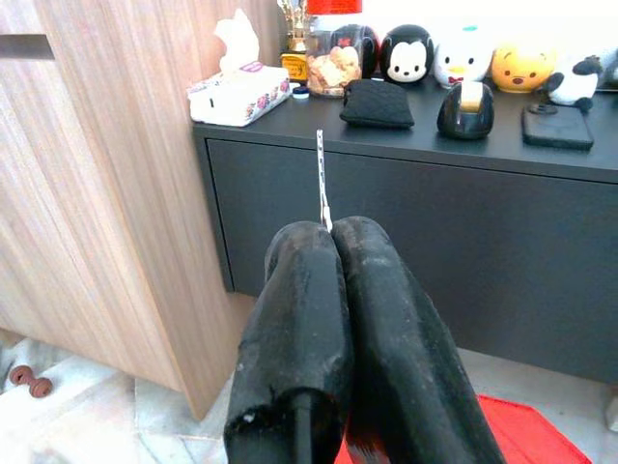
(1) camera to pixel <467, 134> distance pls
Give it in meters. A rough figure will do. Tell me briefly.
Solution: The estimated depth of pixel <467, 134> from the camera is 0.50 m.
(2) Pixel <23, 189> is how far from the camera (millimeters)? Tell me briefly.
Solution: Pixel <23, 189> sits 553 mm from the camera.
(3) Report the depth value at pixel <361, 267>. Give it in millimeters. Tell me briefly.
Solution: The distance between the lens and pixel <361, 267> is 71 mm.
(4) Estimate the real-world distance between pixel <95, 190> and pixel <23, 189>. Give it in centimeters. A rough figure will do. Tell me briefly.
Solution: Pixel <23, 189> lies at a distance from pixel <95, 190> of about 15 cm.
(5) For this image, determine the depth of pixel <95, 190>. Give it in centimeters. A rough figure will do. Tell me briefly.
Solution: Pixel <95, 190> lies at roughly 50 cm from the camera.
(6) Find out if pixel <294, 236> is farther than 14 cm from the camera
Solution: No.
